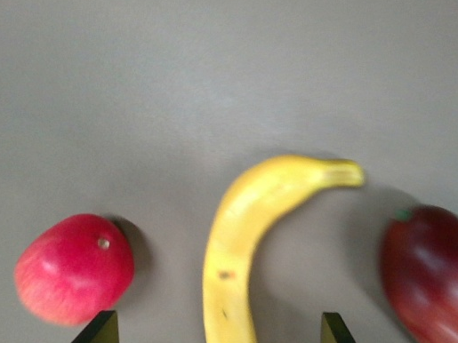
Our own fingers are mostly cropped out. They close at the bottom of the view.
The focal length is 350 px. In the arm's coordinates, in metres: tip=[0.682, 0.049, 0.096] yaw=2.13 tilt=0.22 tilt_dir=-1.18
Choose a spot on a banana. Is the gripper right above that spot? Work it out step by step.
Banana: at (247, 267)
Where the gripper would land: (248, 287)
Gap right in the picture ≈ 0.000 m
Gap up in the picture ≈ 0.013 m
Picture right, in the arm's axes = (cos(yaw), sin(yaw)) = (cos(2.13), sin(2.13)) = (-0.531, 0.848)
Picture up, in the arm's axes = (-sin(yaw), cos(yaw)) = (-0.848, -0.531)
Move = gap right * picture right + gap up * picture up = 0.000 * (-0.531, 0.848) + 0.013 * (-0.848, -0.531) = (-0.011, -0.007) m
New position = tip + move = (0.682, 0.049) + (-0.011, -0.007) = (0.671, 0.042) m
Distance to move = sqrt((-0.011)^2 + (-0.007)^2) = 0.013 m
Lined up (within 0.02 m)? 0.013 < 0.02, so yes
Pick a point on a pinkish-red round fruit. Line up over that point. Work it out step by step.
Pinkish-red round fruit: at (74, 267)
Where the gripper would land: (248, 287)
Gap right in the picture ≈ -0.110 m
Gap up in the picture ≈ 0.016 m
Picture right, in the arm's axes = (cos(yaw), sin(yaw)) = (cos(2.13), sin(2.13)) = (-0.531, 0.848)
Picture up, in the arm's axes = (-sin(yaw), cos(yaw)) = (-0.848, -0.531)
Move = gap right * picture right + gap up * picture up = -0.110 * (-0.531, 0.848) + 0.016 * (-0.848, -0.531) = (0.045, -0.102) m
New position = tip + move = (0.682, 0.049) + (0.045, -0.102) = (0.727, -0.053) m
Distance to move = sqrt(0.045^2 + (-0.102)^2) = 0.111 m
Lined up before the move (within 0.02 m)? 0.111 >= 0.02, so no
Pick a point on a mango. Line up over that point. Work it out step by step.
Mango: at (452, 299)
Where the gripper would land: (248, 287)
Gap right in the picture ≈ 0.116 m
Gap up in the picture ≈ 0.006 m (measured parallel to the ground, though from here the point appears below the landing spot)
Picture right, in the arm's axes = (cos(yaw), sin(yaw)) = (cos(2.13), sin(2.13)) = (-0.531, 0.848)
Picture up, in the arm's axes = (-sin(yaw), cos(yaw)) = (-0.848, -0.531)
Move = gap right * picture right + gap up * picture up = 0.116 * (-0.531, 0.848) + 0.006 * (-0.848, -0.531) = (-0.067, 0.095) m
New position = tip + move = (0.682, 0.049) + (-0.067, 0.095) = (0.615, 0.144) m
Distance to move = sqrt((-0.067)^2 + 0.095^2) = 0.116 m
Lined up before the move (within 0.02 m)? 0.116 >= 0.02, so no
